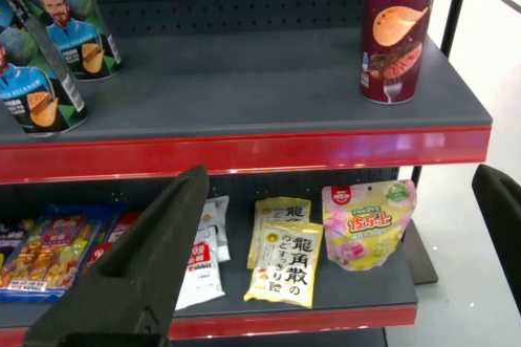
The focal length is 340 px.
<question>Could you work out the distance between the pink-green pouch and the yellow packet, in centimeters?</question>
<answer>20.4 cm</answer>
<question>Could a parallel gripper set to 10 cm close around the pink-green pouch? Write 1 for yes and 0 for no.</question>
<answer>0</answer>
